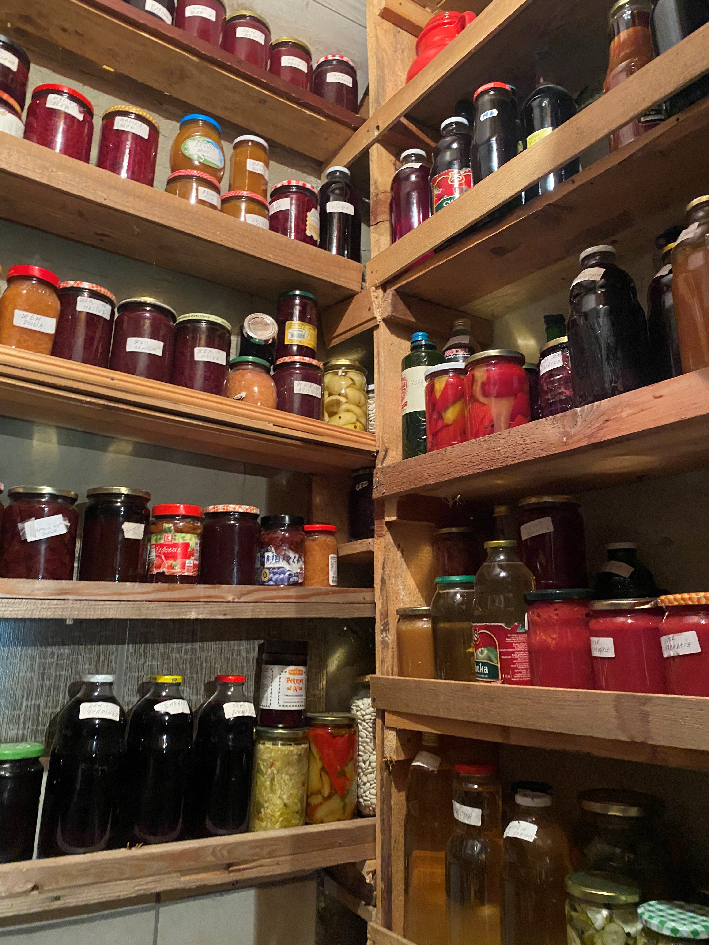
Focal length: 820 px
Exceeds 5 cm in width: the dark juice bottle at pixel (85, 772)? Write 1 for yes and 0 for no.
1

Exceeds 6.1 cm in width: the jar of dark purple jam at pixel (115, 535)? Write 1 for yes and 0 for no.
1

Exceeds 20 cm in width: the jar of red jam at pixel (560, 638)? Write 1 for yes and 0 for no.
0

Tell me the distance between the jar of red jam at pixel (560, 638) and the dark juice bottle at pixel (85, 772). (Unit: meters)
About 0.665 m, straight-line.

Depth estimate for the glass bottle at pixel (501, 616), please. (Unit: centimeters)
About 114.4 cm.

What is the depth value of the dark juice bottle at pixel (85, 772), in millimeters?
Its depth is about 1125 mm.

